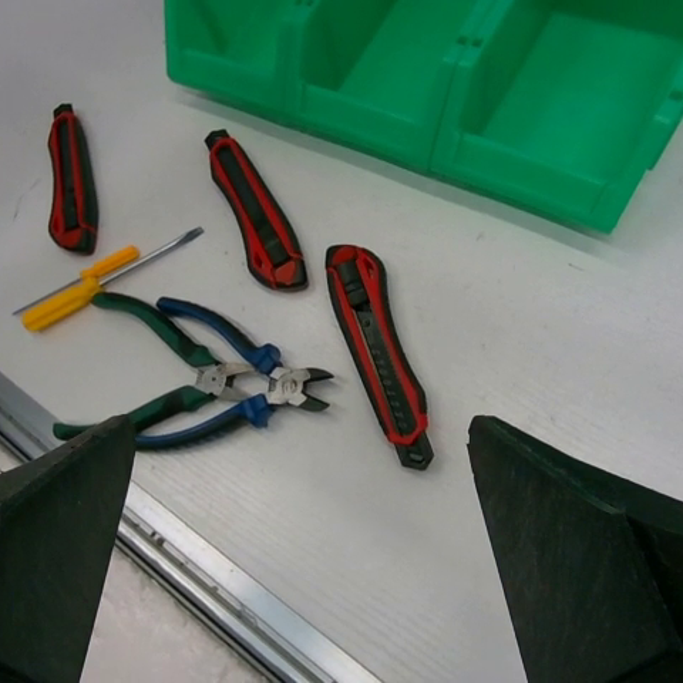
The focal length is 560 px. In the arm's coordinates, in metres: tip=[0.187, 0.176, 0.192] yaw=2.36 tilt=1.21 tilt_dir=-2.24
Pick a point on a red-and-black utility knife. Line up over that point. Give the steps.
Red-and-black utility knife: at (357, 278)
Where the gripper would land: (396, 497)
Error right in the picture ≈ -0.014 m
Error up in the picture ≈ 0.137 m
Picture right, in the arm's axes = (cos(yaw), sin(yaw)) = (cos(2.36), sin(2.36)) = (-0.710, 0.704)
Picture up, in the arm's axes = (-sin(yaw), cos(yaw)) = (-0.704, -0.710)
Move = error right × picture right + error up × picture up = -0.014 × (-0.710, 0.704) + 0.137 × (-0.704, -0.710) = (-0.087, -0.107) m
Goal = tip + move = (0.187, 0.176) + (-0.087, -0.107) = (0.100, 0.069) m
Length of the move = √((-0.087)² + (-0.107)²) = 0.138 m
Lined up to begin with (within 0.02 m)? 0.138 ≥ 0.02, so no
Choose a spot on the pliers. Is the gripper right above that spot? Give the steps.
Pliers: at (218, 376)
Where the gripper would land: (396, 497)
Error right in the picture ≈ -0.112 m
Error up in the picture ≈ 0.082 m
Picture right, in the arm's axes = (cos(yaw), sin(yaw)) = (cos(2.36), sin(2.36)) = (-0.710, 0.704)
Picture up, in the arm's axes = (-sin(yaw), cos(yaw)) = (-0.704, -0.710)
Move = error right × picture right + error up × picture up = -0.112 × (-0.710, 0.704) + 0.082 × (-0.704, -0.710) = (0.022, -0.137) m
Goal = tip + move = (0.187, 0.176) + (0.022, -0.137) = (0.209, 0.039) m
Length of the move = √(0.022² + (-0.137)²) = 0.139 m
Lined up (within 0.02 m)? 0.139 ≥ 0.02, so no
